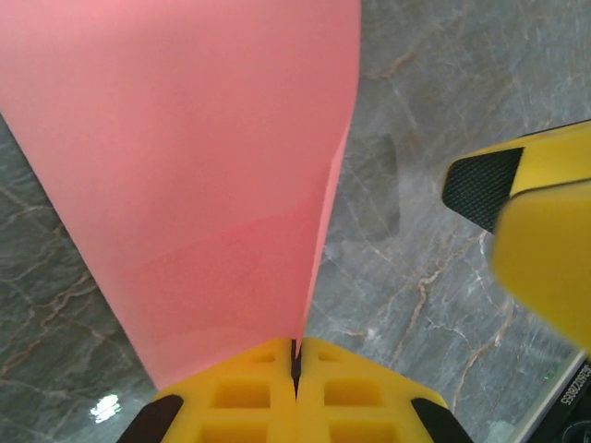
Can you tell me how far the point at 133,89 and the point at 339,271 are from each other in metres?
0.087

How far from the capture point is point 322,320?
0.130m

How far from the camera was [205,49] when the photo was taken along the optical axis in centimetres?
9.3

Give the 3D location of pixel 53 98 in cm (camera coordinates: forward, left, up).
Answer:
(7.7, 5.1, 2.7)

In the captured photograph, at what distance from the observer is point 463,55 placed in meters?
0.156

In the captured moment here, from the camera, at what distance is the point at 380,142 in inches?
5.32

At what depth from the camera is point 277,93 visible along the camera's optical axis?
108mm

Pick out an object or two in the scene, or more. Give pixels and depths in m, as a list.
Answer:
- folded pink paper [204,166]: 0.097 m

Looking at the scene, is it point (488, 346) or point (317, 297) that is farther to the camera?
point (488, 346)

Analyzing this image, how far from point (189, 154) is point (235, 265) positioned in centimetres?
3.4

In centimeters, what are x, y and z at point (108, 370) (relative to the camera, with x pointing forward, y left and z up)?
(9.2, 4.7, -3.8)

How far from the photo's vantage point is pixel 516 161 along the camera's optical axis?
0.112 meters

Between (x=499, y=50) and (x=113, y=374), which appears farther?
(x=499, y=50)

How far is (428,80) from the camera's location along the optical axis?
14.5cm

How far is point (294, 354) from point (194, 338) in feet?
0.116

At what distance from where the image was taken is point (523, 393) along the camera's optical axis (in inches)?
9.16

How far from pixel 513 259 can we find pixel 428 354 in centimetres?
12.8

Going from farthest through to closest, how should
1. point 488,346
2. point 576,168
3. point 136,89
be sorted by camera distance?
point 488,346, point 576,168, point 136,89
